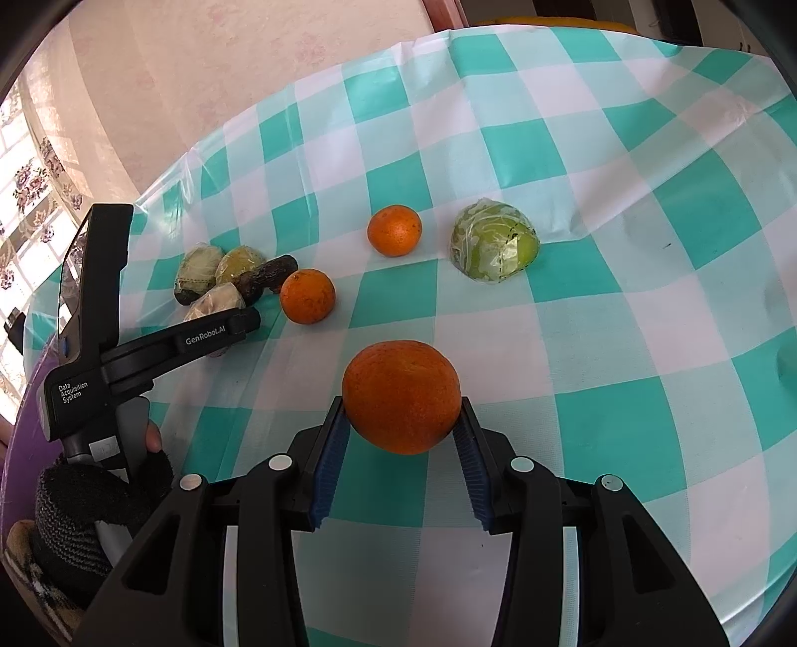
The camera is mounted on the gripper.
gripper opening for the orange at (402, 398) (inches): 1.7
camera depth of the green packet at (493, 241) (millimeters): 168
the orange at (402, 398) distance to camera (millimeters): 99
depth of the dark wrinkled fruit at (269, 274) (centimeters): 23.9
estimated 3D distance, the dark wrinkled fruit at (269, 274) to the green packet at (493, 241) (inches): 7.0
